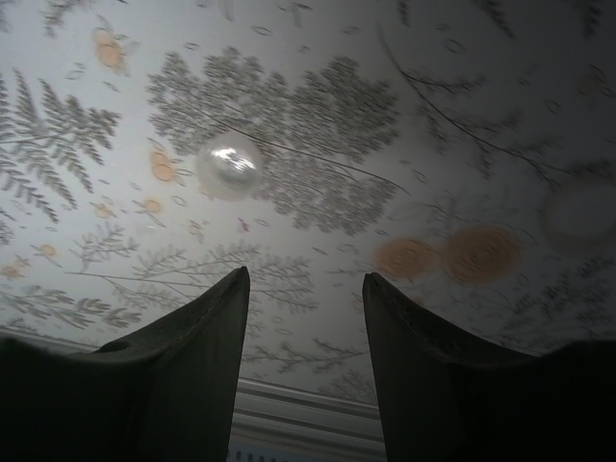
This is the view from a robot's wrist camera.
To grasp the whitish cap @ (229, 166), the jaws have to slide left.
